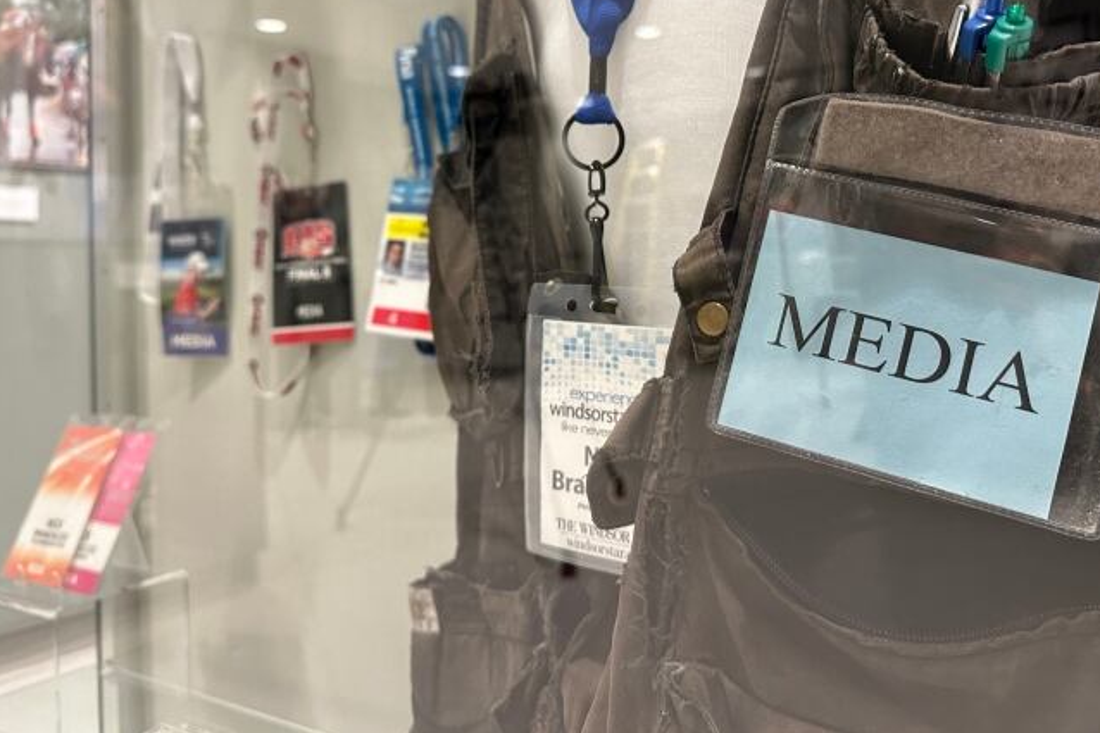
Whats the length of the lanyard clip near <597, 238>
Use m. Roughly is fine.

0.07m

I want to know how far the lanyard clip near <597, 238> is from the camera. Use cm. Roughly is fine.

63cm

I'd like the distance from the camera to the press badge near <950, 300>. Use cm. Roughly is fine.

47cm

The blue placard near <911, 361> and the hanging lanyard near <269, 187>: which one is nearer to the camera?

the blue placard

